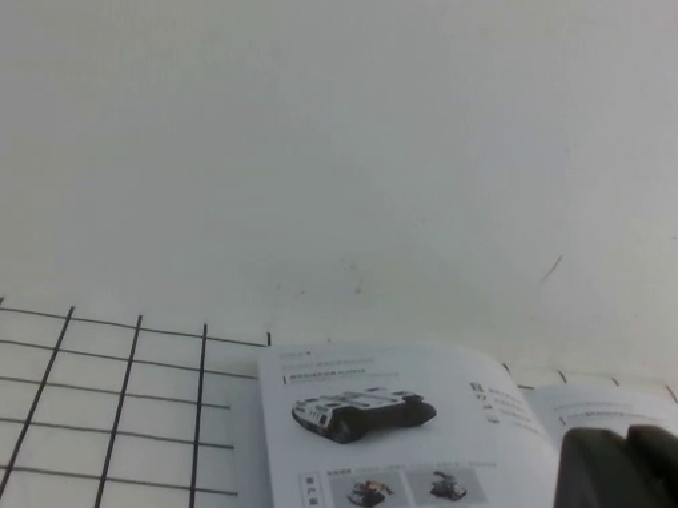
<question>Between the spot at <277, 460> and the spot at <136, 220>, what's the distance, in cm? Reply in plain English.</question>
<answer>The distance of the spot at <277, 460> from the spot at <136, 220> is about 21.2 centimetres.</answer>
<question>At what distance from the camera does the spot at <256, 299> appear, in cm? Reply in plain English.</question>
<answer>Relative to the camera, the spot at <256, 299> sits at a depth of 61.0 centimetres.</answer>
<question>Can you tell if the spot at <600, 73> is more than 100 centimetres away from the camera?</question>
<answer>no</answer>
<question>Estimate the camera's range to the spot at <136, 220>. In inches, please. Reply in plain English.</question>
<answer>The spot at <136, 220> sits 22.3 inches from the camera.</answer>
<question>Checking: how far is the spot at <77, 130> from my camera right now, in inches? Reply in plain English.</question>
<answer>The z-distance from the camera to the spot at <77, 130> is 20.9 inches.</answer>
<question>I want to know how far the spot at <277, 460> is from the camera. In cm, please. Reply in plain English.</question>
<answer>The depth of the spot at <277, 460> is 45.4 centimetres.</answer>
